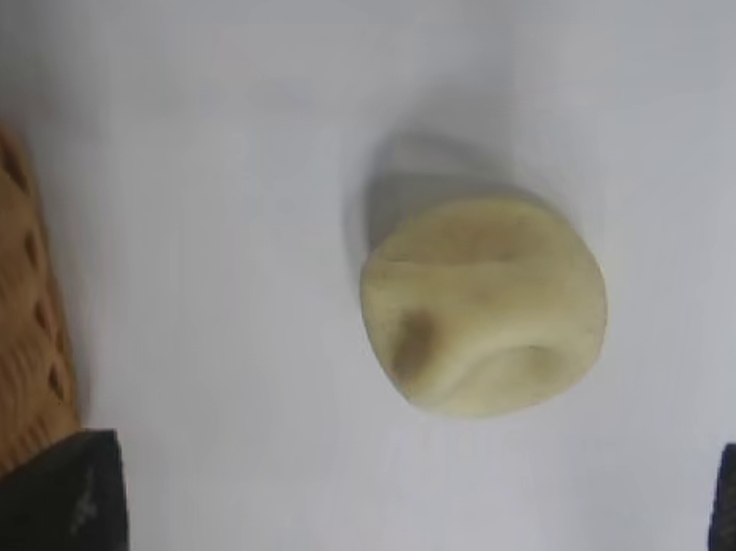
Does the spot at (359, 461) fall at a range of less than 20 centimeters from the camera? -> no
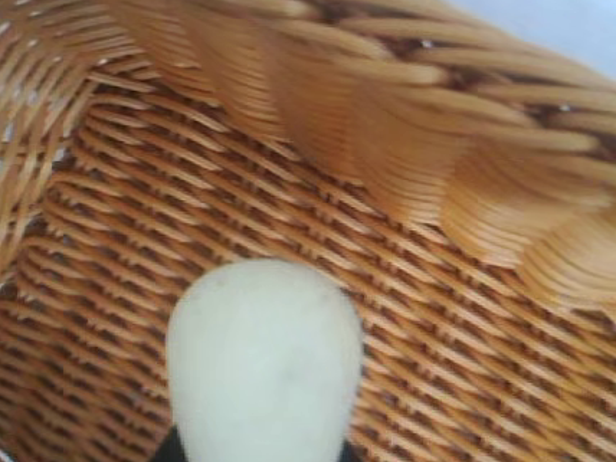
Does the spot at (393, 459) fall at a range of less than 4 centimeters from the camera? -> no
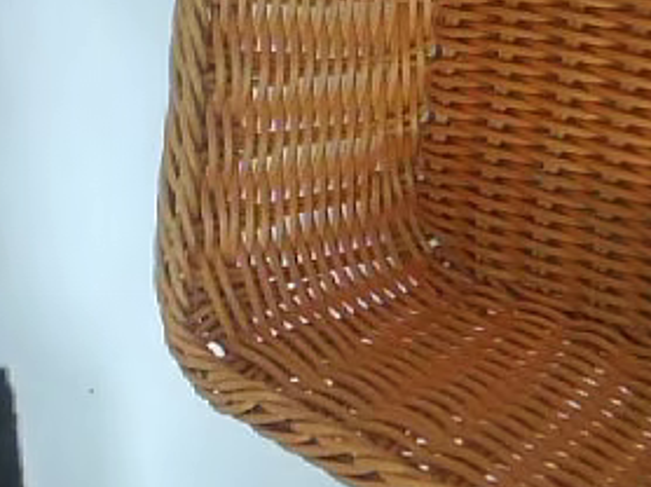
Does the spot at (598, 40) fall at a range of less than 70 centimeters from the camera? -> yes
